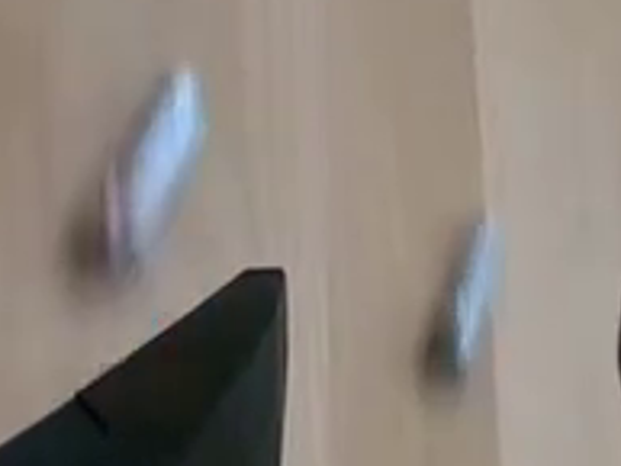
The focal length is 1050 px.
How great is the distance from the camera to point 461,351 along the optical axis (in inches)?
10.72

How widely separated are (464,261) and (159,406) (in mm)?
214

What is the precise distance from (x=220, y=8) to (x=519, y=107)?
0.302 ft

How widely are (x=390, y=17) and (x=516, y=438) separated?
0.119 meters

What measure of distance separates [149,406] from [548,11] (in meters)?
0.265

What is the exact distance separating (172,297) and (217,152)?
3.8cm

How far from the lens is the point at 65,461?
67 mm

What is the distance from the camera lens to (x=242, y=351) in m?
0.085

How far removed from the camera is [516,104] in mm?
301

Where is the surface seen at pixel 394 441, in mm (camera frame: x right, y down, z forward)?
(21, 51, 265)

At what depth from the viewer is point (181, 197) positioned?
0.258 m

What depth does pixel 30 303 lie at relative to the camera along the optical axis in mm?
241

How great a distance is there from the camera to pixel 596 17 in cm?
32.0

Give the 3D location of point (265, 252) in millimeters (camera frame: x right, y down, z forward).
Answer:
(-11, 4, 264)

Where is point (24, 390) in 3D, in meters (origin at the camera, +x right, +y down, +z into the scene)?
(-0.062, 0.034, 0.236)

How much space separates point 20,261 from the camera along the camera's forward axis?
242 mm

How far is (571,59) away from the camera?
0.312m

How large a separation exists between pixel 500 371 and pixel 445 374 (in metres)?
0.017
